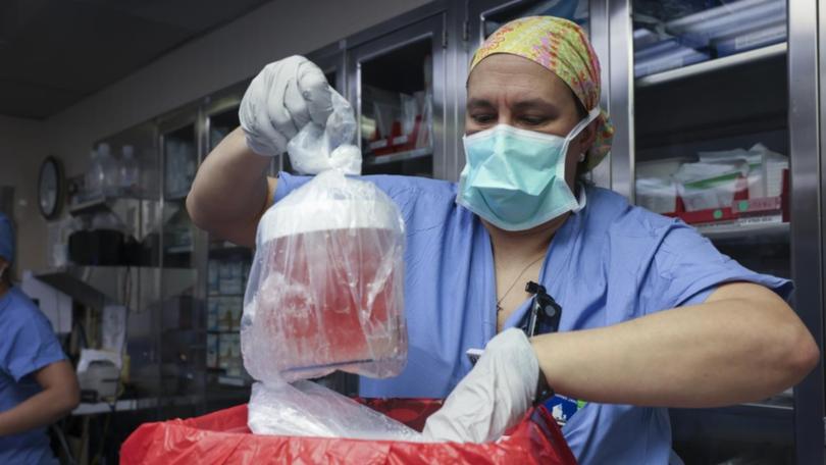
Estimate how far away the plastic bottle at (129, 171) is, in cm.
395.3
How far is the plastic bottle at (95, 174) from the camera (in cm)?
425.4
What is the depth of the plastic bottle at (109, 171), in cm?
416.4
